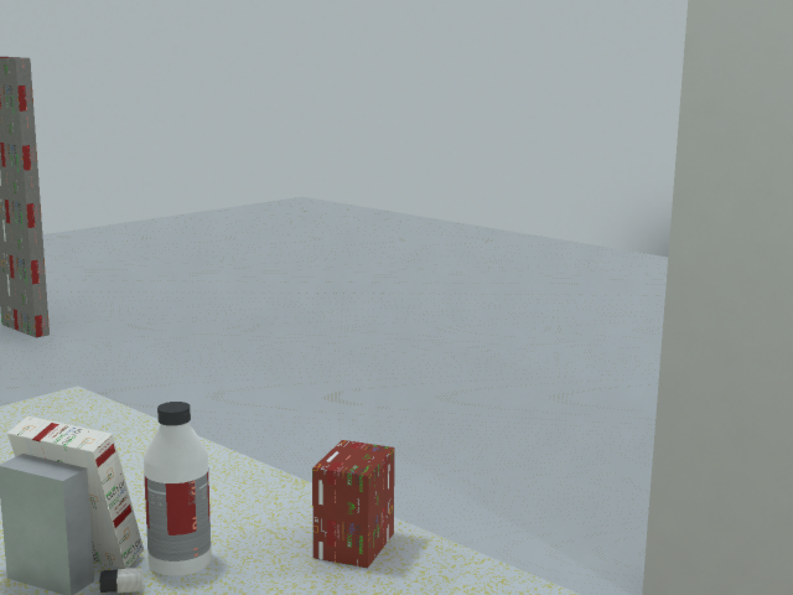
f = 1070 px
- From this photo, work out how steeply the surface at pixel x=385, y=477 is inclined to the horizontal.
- 90 degrees.
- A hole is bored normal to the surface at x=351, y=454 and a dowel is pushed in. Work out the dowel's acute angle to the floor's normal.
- 0 degrees.
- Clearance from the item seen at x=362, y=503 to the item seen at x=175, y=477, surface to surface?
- 98 mm.
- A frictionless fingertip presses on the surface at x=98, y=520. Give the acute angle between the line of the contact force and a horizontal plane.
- 15 degrees.
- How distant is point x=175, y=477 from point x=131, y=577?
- 96 mm.
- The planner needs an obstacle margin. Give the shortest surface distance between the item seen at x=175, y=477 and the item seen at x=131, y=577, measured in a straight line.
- 21 mm.
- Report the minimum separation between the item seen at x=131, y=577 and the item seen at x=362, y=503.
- 162 mm.
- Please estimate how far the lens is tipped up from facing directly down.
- 76 degrees.
